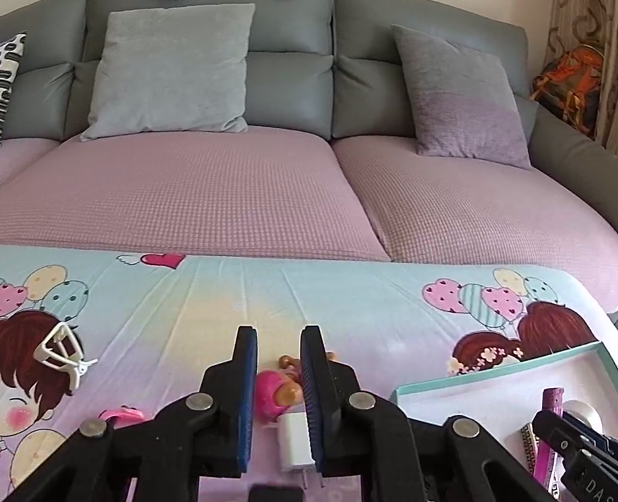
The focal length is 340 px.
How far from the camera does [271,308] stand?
1.102 ft

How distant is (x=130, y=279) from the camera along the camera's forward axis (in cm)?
33.8

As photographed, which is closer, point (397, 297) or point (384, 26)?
point (397, 297)

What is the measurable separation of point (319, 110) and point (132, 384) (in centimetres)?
84.0

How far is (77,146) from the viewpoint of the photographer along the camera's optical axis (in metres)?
0.632

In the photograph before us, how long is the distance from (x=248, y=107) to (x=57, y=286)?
67.2 cm

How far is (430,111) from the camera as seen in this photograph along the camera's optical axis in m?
0.773

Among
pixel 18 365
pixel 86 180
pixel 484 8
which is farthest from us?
pixel 484 8

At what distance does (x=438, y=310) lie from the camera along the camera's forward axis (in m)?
0.358

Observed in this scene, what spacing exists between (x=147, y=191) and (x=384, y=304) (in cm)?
39.6

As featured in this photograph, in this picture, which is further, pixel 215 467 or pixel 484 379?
pixel 484 379

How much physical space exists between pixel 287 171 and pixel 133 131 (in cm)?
38.8

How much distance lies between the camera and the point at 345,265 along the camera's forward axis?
415mm

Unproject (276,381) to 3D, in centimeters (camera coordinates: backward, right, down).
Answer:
(-23.6, -2.2, 9.5)

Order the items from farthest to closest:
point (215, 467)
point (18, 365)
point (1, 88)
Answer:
point (1, 88), point (18, 365), point (215, 467)

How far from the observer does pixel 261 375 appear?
24.1 centimetres

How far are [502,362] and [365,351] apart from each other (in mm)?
154

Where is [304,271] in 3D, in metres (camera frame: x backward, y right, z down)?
(-0.392, -0.005, 0.023)

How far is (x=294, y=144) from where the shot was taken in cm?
76.1

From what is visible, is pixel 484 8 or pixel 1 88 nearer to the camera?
pixel 1 88

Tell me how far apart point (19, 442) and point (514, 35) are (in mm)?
1612

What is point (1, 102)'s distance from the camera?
62.1cm

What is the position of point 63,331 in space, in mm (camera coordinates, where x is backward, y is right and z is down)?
(-216, -193, 65)
